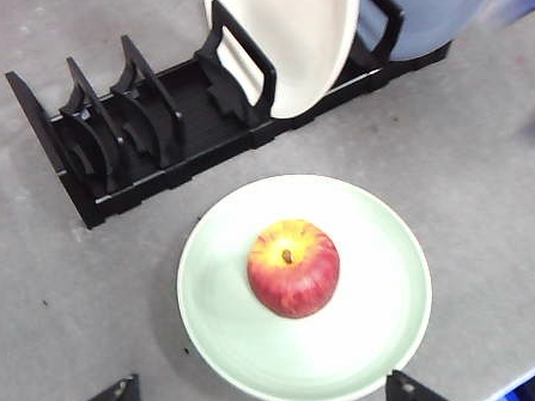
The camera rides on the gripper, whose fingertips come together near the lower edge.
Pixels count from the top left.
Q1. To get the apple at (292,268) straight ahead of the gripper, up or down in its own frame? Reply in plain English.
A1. In the gripper's frame, the vertical direction toward the apple at (292,268) is down.

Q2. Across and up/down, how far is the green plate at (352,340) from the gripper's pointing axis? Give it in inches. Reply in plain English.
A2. It's 2.7 inches to the right and 4.8 inches down in the gripper's frame.

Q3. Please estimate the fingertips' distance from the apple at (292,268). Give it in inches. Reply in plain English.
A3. Approximately 10.2 inches.

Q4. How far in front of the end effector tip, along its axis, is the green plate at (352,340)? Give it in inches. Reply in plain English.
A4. Looks like 10.6 inches.

